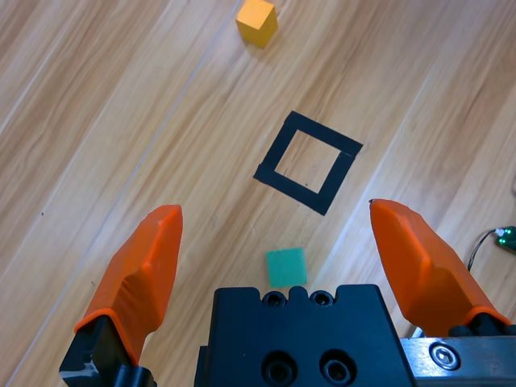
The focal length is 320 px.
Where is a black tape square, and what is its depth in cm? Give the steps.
Position in the image: (319, 201)
Edge pixels: (273, 142), (343, 180)
Apparent span = √((343 - 273)² + (180 - 142)²) = 80 px
Actual span ≈ 10.1 cm
Distance = focal length · actual span / apparent span = 320 · 10.1 / 80 = 40.4 cm
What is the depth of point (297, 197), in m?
0.40
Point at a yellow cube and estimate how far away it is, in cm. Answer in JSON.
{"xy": [256, 22], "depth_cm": 40.3}
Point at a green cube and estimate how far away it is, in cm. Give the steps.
Position in the image: (285, 264)
Edge pixels: (267, 270), (305, 265)
Apparent span = √((305 - 267)² + (270 - 265)²) = 38 px
Actual span ≈ 4.1 cm
Distance = focal length · actual span / apparent span = 320 · 4.1 / 38 = 34.5 cm
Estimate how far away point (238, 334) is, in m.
0.07
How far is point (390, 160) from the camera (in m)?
0.38
